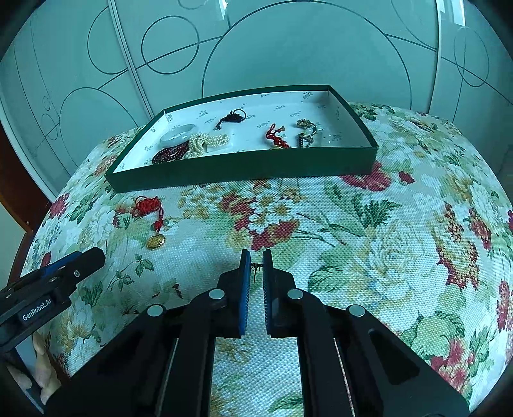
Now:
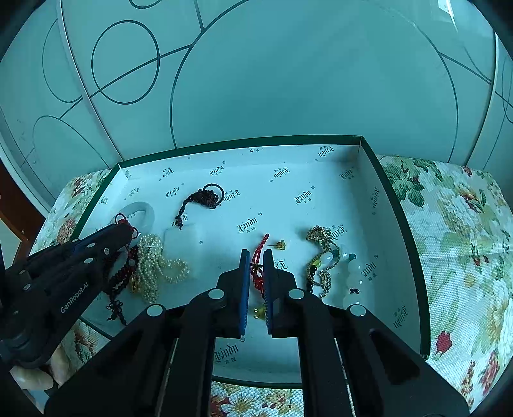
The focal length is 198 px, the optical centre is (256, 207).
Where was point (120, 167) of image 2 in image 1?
[164, 113]
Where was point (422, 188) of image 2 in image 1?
[376, 114]
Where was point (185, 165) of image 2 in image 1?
[218, 106]
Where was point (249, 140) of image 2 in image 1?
[260, 89]
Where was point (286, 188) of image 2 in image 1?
[284, 112]
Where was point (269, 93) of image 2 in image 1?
[271, 67]
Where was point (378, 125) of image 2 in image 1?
[345, 85]
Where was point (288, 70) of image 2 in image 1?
[282, 53]
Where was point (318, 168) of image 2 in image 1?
[303, 105]
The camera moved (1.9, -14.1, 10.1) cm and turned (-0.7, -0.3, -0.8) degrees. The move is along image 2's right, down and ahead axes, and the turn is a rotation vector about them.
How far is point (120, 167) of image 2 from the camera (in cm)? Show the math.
Same point in image 1: (164, 113)
Lens distortion: too large to triangulate
Estimated depth ≈ 24.1 cm
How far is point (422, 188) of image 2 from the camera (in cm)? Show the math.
Same point in image 1: (376, 114)
Lens distortion: too large to triangulate
Estimated depth ≈ 17.0 cm
